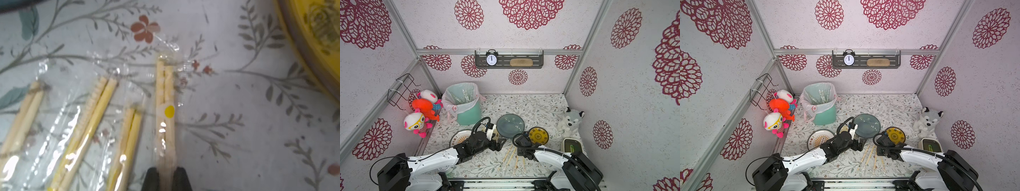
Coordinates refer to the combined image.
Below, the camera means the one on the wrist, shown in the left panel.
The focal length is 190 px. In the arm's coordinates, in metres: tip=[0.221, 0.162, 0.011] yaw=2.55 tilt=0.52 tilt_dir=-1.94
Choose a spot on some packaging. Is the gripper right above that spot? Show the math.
Packaging: at (162, 54)
Going straight down, the gripper lands at: (168, 177)
Offset right in the image ≈ -0.004 m
Offset up in the image ≈ 0.059 m
Image right, in the arm's axes = (cos(yaw), sin(yaw)) = (cos(2.55), sin(2.55)) = (-0.830, 0.558)
Image up, in the arm's axes = (-sin(yaw), cos(yaw)) = (-0.558, -0.830)
Move = offset right · image right + offset up · image up = -0.004 · (-0.830, 0.558) + 0.059 · (-0.558, -0.830) = (-0.030, -0.051) m
Target = tip + move = (0.221, 0.162) + (-0.030, -0.051) = (0.191, 0.111) m
Distance to move = √((-0.030)² + (-0.051)²) = 0.059 m
Lined up (within 0.02 m)? 0.059 ≥ 0.02, so no
